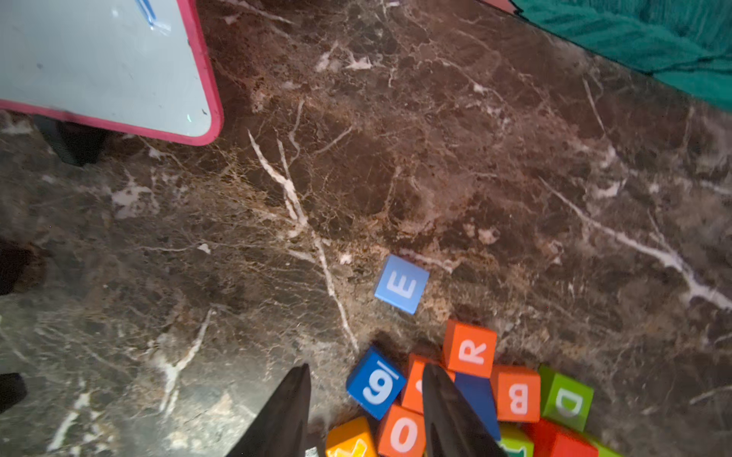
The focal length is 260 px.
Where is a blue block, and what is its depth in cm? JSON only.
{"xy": [402, 281], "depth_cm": 17.6}
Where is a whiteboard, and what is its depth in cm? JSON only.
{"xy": [103, 64], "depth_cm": 13.9}
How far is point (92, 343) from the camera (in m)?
0.175
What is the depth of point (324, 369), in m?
0.183
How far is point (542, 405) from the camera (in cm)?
17.7
